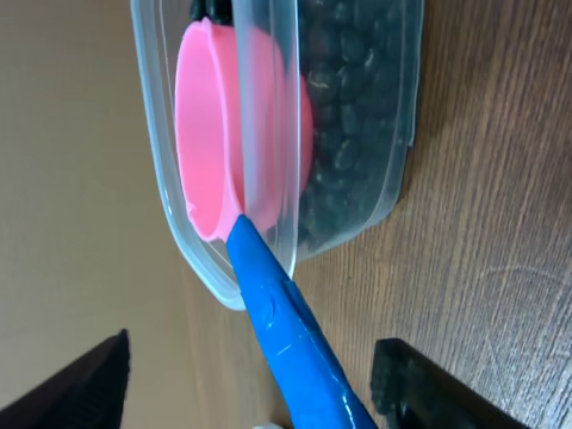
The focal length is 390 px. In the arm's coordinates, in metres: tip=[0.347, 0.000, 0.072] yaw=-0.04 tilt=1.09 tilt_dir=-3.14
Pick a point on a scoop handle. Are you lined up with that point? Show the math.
Scoop handle: at (325, 405)
Where the gripper would land if lowered vertically: (482, 266)
Gap right in the image ≈ 0.025 m (measured parallel to the ground, though from here the point appears left of the landing spot)
Gap up in the image ≈ 0.010 m (measured parallel to the ground, though from here the point appears below the landing spot)
Image right, in the arm's axes = (cos(yaw), sin(yaw)) = (cos(-0.04), sin(-0.04)) = (0.999, -0.040)
Image up, in the arm's axes = (-sin(yaw), cos(yaw)) = (0.040, 0.999)
Move = gap right × image right + gap up × image up = 0.025 × (0.999, -0.040) + 0.010 × (0.040, 0.999) = (0.025, 0.009) m
New position = tip + move = (0.347, 0.000) + (0.025, 0.009) = (0.372, 0.009) m
Length of the move = √(0.025² + 0.009²) = 0.027 m
Lined up (within 0.02 m)? 0.027 ≥ 0.02, so no
